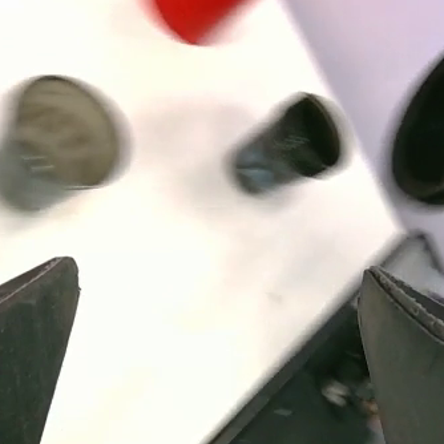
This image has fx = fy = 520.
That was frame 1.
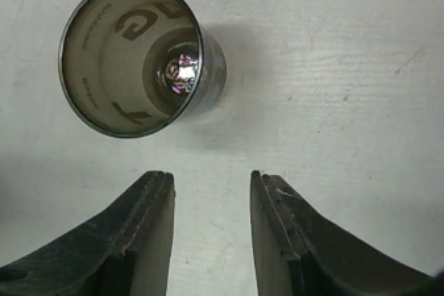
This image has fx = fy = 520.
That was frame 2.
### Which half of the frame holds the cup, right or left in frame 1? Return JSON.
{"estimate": "right"}

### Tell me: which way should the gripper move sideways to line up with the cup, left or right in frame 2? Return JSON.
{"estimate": "left"}

